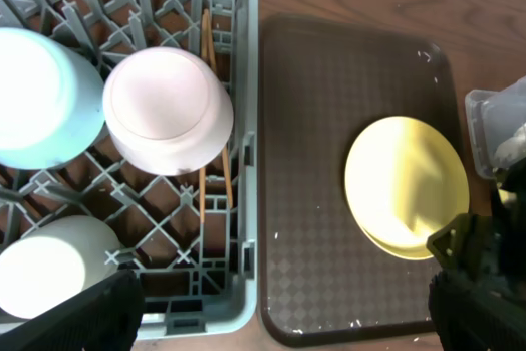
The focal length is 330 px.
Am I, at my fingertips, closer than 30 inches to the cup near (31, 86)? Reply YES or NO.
YES
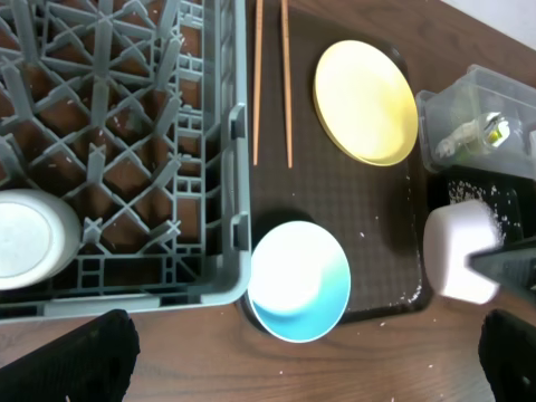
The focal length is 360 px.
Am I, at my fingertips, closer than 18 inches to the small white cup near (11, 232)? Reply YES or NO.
YES
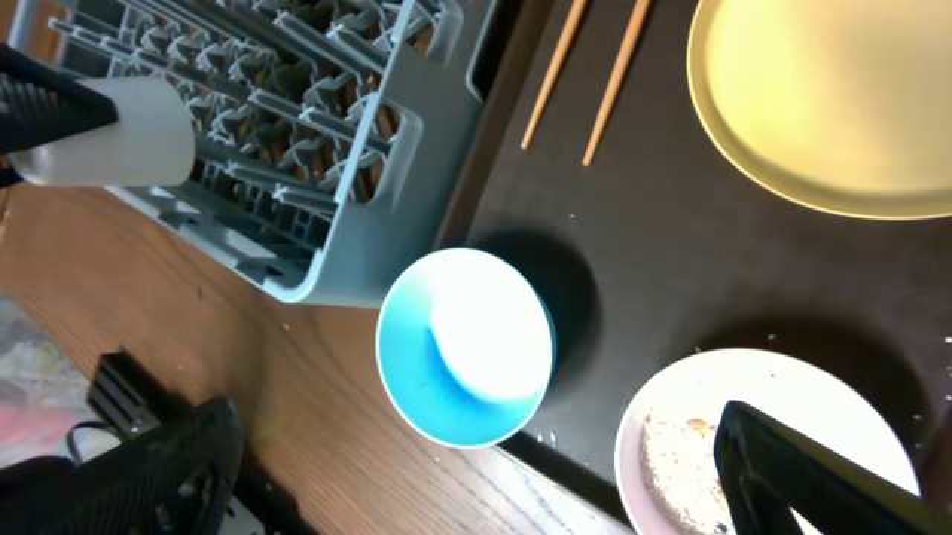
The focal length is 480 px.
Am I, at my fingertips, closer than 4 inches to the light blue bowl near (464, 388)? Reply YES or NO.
NO
